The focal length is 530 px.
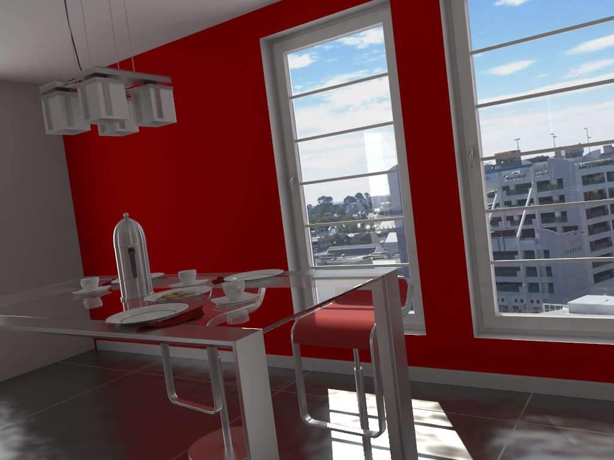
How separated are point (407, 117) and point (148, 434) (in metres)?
2.43

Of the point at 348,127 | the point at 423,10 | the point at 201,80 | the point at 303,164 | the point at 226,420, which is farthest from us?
the point at 201,80

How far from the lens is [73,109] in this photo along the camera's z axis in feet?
5.69

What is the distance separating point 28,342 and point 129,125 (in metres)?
3.67

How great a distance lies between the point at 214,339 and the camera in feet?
3.60

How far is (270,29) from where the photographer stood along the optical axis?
3.69m

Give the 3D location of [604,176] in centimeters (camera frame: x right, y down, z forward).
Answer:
(157, -28, 281)

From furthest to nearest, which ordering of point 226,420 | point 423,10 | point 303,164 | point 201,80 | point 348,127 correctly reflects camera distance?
point 201,80, point 303,164, point 348,127, point 423,10, point 226,420

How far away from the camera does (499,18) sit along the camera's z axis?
2995 mm

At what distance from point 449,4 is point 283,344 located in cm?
256

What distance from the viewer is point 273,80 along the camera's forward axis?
12.7 feet

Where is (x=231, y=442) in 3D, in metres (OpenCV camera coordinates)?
(-0.40, 1.12, 2.81)

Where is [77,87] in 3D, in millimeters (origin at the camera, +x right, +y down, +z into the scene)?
(-704, -439, 1632)

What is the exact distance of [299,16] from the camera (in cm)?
356

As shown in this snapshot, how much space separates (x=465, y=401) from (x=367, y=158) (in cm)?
162

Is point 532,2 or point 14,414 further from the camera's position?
point 14,414

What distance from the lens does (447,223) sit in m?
3.18

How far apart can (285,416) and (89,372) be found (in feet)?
7.26

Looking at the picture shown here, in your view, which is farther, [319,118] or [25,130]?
[25,130]

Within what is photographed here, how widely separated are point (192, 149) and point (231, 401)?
198 centimetres

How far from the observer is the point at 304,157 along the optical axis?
3.82 metres

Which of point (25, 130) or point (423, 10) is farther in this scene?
point (25, 130)

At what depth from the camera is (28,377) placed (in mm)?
4580
